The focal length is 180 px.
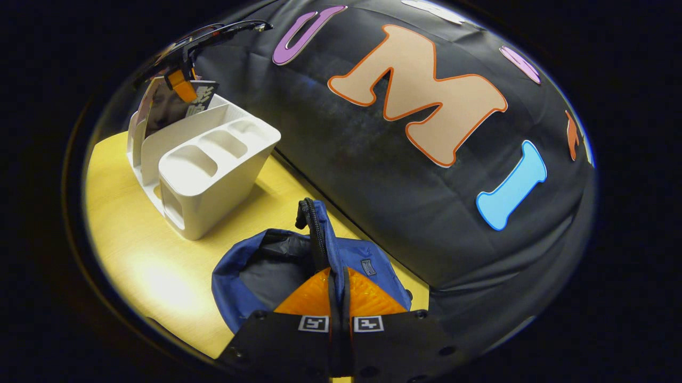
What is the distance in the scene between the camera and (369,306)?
0.078 meters

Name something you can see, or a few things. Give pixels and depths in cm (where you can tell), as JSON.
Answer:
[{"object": "white plastic bookshelf", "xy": [205, 165], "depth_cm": 20.3}, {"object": "yellow wooden table", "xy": [133, 249]}, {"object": "blue schoolbag", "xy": [277, 265]}]

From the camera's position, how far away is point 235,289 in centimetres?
19.3

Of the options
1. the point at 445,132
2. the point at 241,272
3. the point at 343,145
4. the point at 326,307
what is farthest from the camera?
the point at 343,145

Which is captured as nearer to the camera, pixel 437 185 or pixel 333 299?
pixel 333 299

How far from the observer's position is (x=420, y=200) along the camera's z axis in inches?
16.28

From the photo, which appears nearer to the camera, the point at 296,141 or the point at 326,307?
the point at 326,307

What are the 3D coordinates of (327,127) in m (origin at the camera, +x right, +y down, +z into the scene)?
(-0.035, -0.207, 0.412)

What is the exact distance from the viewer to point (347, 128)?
15.47 inches

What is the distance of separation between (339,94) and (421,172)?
297 mm

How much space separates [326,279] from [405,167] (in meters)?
0.356

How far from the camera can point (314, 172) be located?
0.509 m

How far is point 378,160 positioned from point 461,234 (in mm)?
349

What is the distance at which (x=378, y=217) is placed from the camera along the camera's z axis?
493 mm

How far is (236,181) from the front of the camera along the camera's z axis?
0.257m

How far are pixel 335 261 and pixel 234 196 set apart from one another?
27.2 cm

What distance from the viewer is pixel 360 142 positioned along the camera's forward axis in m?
0.401

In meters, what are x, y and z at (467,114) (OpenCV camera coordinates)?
(0.280, -0.207, 0.258)
